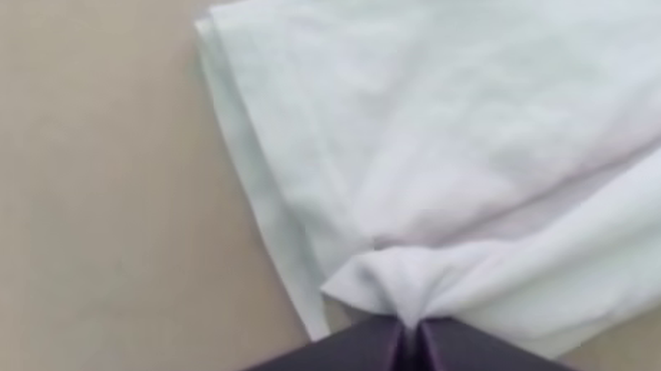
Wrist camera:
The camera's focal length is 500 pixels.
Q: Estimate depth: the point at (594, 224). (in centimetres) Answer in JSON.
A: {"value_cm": 14.5}
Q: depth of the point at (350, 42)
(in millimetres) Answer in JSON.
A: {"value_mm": 190}
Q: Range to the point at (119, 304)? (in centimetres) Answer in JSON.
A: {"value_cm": 18.0}
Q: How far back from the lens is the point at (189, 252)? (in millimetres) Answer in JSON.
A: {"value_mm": 187}
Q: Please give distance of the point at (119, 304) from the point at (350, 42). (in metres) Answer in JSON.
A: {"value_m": 0.138}
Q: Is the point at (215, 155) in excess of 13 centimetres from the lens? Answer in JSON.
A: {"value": true}
